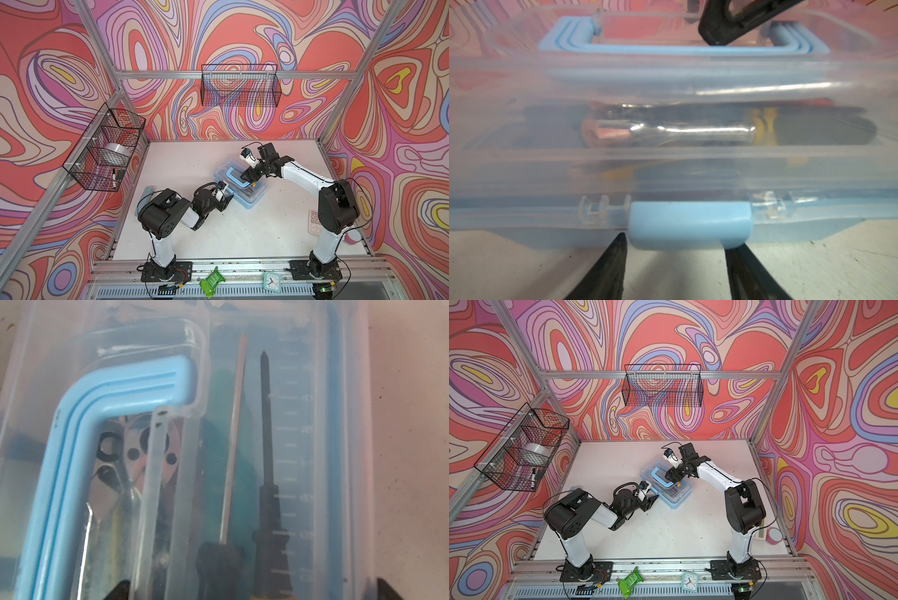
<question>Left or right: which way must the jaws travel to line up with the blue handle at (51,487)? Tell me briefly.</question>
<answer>left</answer>
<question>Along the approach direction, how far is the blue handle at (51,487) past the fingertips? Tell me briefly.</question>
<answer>20 mm forward.</answer>
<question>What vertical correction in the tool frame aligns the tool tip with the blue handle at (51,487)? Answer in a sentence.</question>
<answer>That's 27 mm up, gripper frame.</answer>
